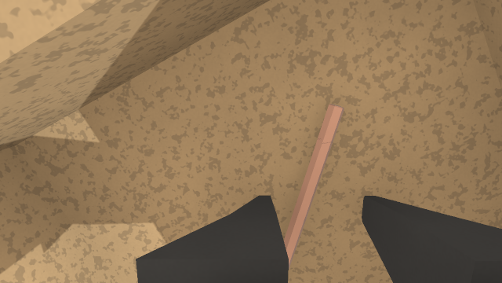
1. How much left-right adjustment before the fingers are lined up with the bin at x=238, y=125 in cm?
2.9 left
2. From the hand camera, give the bin at x=238, y=125's vertical offset from the gripper centerline. [cm]
3.1 up
3. What two moves in the plane perpendicular to the gripper's axis would put the TCP in line with the driver bit at x=312, y=178 in cm?
0.3 left and 1.3 up
